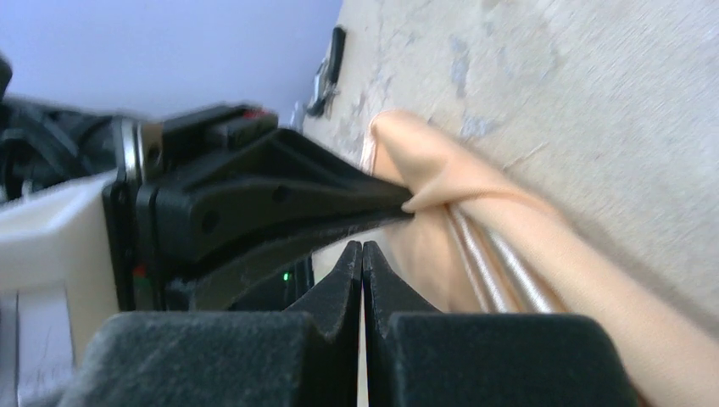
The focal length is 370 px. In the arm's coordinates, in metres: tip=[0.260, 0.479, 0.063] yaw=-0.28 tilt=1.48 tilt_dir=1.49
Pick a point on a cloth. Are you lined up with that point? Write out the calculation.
Cloth: at (413, 157)
Spot straight below the gripper: (362, 247)
Error right in the picture ≈ 0.010 m
Error up in the picture ≈ 0.044 m
Picture right, in the arm's axes = (cos(yaw), sin(yaw)) = (cos(-0.28), sin(-0.28)) = (0.961, -0.276)
Picture up, in the arm's axes = (-sin(yaw), cos(yaw)) = (0.276, 0.961)
Move = error right × picture right + error up × picture up = 0.010 × (0.961, -0.276) + 0.044 × (0.276, 0.961) = (0.022, 0.040) m
Target = tip + move = (0.260, 0.479) + (0.022, 0.040) = (0.282, 0.519) m
Length of the move = √(0.022² + 0.040²) = 0.046 m
Lined up (within 0.02 m)? 0.046 ≥ 0.02, so no
